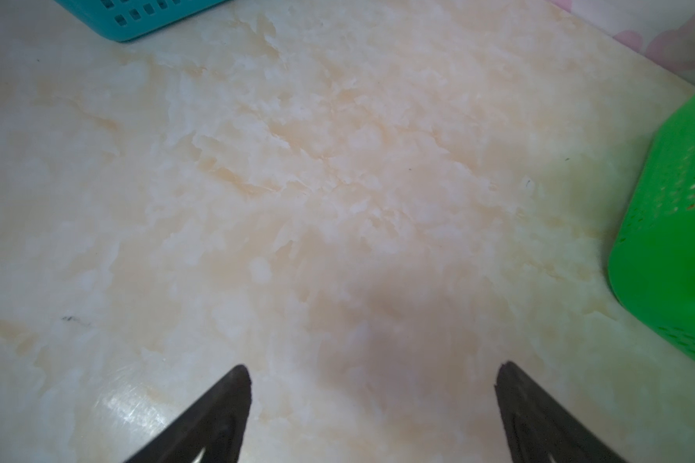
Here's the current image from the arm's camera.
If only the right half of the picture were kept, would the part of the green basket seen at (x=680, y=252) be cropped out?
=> no
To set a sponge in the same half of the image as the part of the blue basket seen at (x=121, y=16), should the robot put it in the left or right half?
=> left
